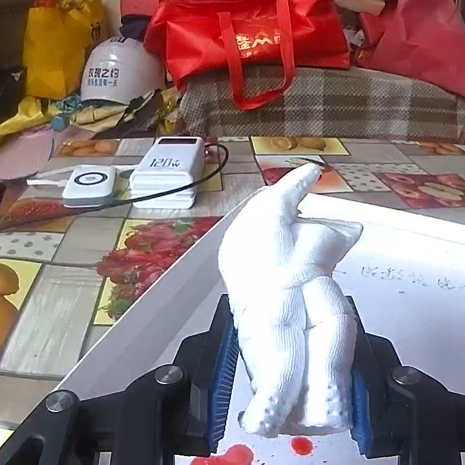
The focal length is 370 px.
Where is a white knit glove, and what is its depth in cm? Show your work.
Pixel: (289, 284)
Opposite edges: (228, 297), (348, 304)
Size in pixels = sqrt((348 - 228)^2 + (304 - 297)^2) = 120 px
Physical size: about 3.1 cm
Distance from the camera = focal length * physical size / size in pixels = 370 * 3.1 / 120 = 9.6 cm
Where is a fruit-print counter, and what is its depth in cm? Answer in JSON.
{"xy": [9, 308], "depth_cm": 20.5}
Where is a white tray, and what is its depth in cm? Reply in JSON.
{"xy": [438, 260], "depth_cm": 30.1}
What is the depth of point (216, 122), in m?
0.734
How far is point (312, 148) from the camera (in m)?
0.605
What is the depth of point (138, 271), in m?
0.273
